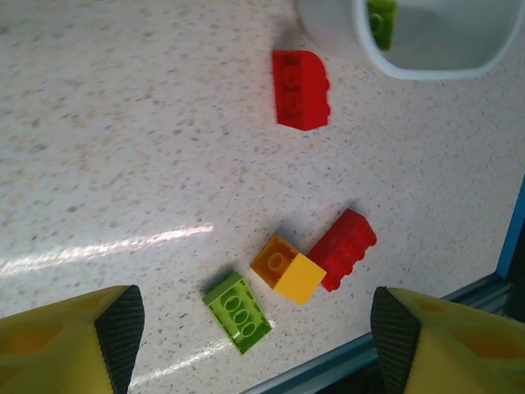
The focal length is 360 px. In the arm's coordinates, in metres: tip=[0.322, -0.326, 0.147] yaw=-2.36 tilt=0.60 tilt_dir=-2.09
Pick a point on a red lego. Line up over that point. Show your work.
Red lego: at (302, 86)
Going straight down, the gripper lands at: (128, 171)
Error right in the image ≈ 0.096 m
Error up in the image ≈ 0.044 m
Image right, in the arm's axes = (cos(yaw), sin(yaw)) = (cos(-2.36), sin(-2.36)) = (-0.710, -0.704)
Image up, in the arm's axes = (-sin(yaw), cos(yaw)) = (0.704, -0.710)
Move = error right · image right + error up · image up = 0.096 · (-0.710, -0.704) + 0.044 · (0.704, -0.710) = (-0.037, -0.099) m
Goal = tip + move = (0.322, -0.326) + (-0.037, -0.099) = (0.285, -0.425) m
Distance to move = √((-0.037)² + (-0.099)²) = 0.106 m
Lined up before moving (within 0.02 m)? 0.106 ≥ 0.02, so no
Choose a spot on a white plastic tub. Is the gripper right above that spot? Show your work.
White plastic tub: at (456, 27)
Going straight down, the gripper lands at: (128, 171)
Error right in the image ≈ 0.247 m
Error up in the image ≈ 0.082 m
Image right, in the arm's axes = (cos(yaw), sin(yaw)) = (cos(-2.36), sin(-2.36)) = (-0.710, -0.704)
Image up, in the arm's axes = (-sin(yaw), cos(yaw)) = (0.704, -0.710)
Move = error right · image right + error up · image up = 0.247 · (-0.710, -0.704) + 0.082 · (0.704, -0.710) = (-0.118, -0.232) m
Goal = tip + move = (0.322, -0.326) + (-0.118, -0.232) = (0.204, -0.558) m
Distance to move = √((-0.118)² + (-0.232)²) = 0.260 m
Lined up (within 0.02 m)? 0.260 ≥ 0.02, so no
